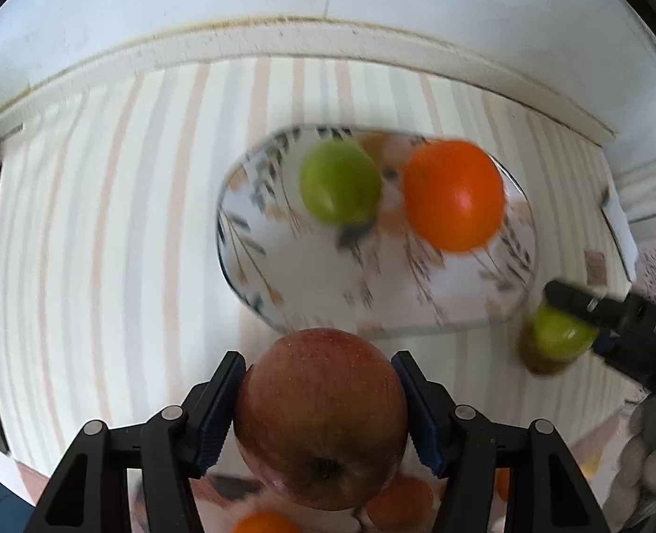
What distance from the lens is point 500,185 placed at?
17.9 centimetres

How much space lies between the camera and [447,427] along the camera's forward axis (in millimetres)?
67

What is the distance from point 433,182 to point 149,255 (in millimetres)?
226

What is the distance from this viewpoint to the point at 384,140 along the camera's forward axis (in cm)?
22.9

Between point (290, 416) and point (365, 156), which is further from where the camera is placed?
point (365, 156)

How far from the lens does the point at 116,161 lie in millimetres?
217

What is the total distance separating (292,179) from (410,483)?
257 mm

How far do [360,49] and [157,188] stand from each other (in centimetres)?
25.4

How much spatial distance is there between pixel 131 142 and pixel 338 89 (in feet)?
0.716

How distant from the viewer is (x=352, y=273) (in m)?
0.218

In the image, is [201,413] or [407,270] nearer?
[201,413]

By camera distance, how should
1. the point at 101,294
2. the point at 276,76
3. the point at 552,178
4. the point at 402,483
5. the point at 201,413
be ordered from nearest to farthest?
the point at 201,413
the point at 402,483
the point at 101,294
the point at 276,76
the point at 552,178

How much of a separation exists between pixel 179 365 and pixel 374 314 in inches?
6.34

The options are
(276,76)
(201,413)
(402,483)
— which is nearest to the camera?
(201,413)

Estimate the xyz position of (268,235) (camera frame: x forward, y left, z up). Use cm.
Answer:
(21.3, 4.5, 2.4)

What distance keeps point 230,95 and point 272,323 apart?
0.227 metres

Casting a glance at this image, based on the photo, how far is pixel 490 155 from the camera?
0.880 ft

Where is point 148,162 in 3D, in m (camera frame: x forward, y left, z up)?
(0.221, 0.168, 0.101)

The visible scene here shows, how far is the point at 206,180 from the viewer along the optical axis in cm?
22.5

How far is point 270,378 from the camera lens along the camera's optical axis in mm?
82

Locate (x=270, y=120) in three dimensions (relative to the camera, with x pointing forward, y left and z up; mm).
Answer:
(242, 52, 137)

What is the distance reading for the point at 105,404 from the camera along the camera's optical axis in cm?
17.9

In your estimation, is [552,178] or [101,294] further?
[552,178]
